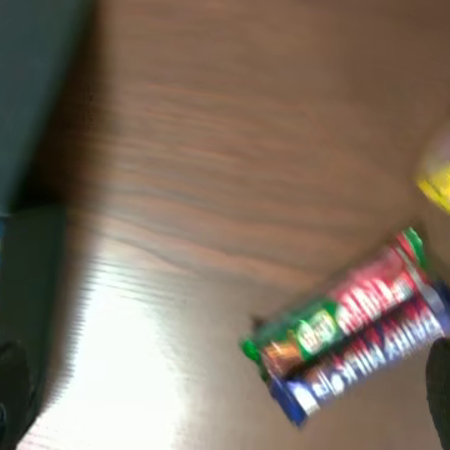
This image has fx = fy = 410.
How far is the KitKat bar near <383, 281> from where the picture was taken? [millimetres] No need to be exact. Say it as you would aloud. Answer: Two hundred sixty-nine millimetres.
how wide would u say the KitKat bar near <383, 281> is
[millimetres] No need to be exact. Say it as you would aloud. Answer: Thirty-five millimetres.
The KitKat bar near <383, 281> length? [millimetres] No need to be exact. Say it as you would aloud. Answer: One hundred thirty-four millimetres.
